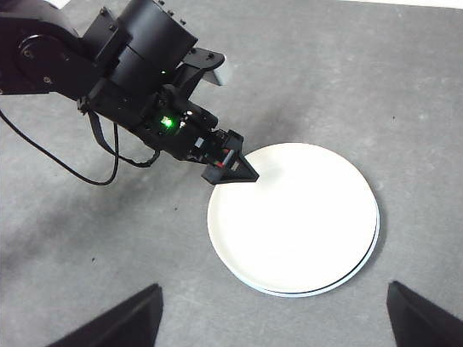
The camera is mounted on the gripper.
Question: Checking: how far is the white plate at (291,231) from my camera right now, in mm? Leave out the unit.
Answer: 478

Question: Is the white plate at (291,231) further left than the gripper is?
Answer: no

